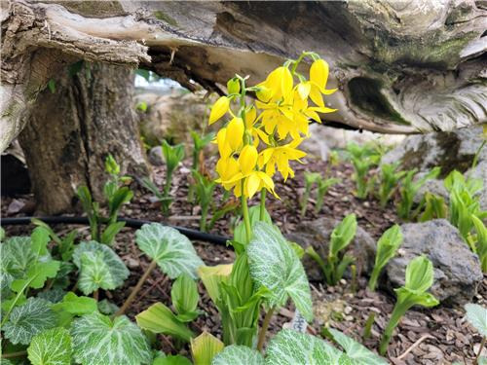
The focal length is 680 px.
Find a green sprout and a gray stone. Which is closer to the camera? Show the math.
Green sprout: at (411, 295), depth ≈ 90.6 cm
Gray stone: at (442, 259), depth ≈ 104.7 cm
Comparison: 90.6 < 104.7
Closer to the camera: green sprout
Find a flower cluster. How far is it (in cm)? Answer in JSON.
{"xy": [268, 125], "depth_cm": 78.4}
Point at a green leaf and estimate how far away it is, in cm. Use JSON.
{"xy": [279, 269], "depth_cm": 78.2}
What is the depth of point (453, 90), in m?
1.059
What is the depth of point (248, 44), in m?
0.944
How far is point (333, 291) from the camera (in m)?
1.086
